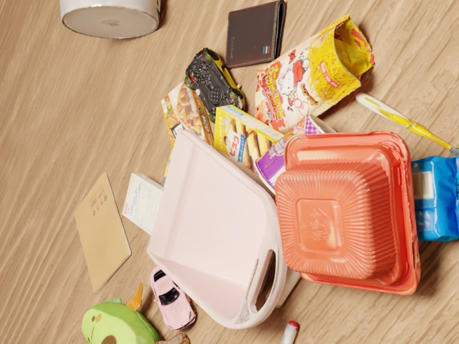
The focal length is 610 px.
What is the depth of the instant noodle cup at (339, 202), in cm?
68.7
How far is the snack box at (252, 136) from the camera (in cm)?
91.8
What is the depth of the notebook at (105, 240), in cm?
126.3
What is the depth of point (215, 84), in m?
0.98
